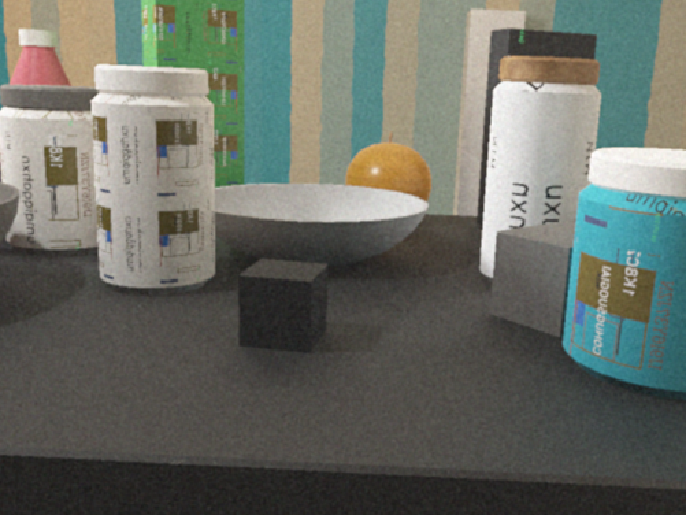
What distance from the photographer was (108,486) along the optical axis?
255 millimetres

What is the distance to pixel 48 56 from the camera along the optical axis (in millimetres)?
663

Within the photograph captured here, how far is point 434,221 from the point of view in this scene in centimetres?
69.8

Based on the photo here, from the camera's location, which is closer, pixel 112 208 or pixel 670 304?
pixel 670 304

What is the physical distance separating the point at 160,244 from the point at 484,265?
0.205 m

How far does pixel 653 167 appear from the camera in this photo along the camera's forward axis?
0.293m

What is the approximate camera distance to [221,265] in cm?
50.9

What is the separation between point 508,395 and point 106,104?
264mm

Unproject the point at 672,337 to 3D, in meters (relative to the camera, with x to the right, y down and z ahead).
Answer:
(0.136, 0.033, 0.298)

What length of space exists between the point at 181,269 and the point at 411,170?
27.2cm

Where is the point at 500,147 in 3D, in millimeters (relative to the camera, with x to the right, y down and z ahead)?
(98, -69, 457)

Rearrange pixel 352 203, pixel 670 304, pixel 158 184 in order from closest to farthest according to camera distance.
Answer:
pixel 670 304, pixel 158 184, pixel 352 203

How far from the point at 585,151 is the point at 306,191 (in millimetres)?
248

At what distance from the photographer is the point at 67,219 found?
51.0cm

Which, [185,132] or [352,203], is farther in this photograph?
[352,203]

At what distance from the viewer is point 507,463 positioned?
252mm

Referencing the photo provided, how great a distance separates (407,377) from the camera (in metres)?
0.325
